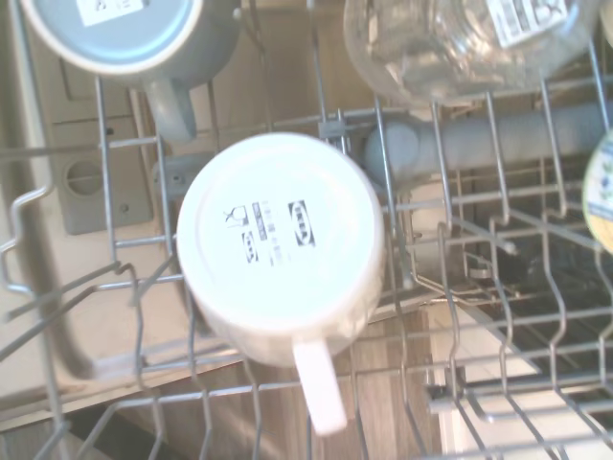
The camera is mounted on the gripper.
In a frame centered on the blue-grey mug @ (125, 34) with image x pointing right, is the x coordinate of the white mug @ (283, 244) positive or negative?
positive
In standard image coordinates, is the x value of the blue-grey mug @ (125, 34) greater than half the image width?
no
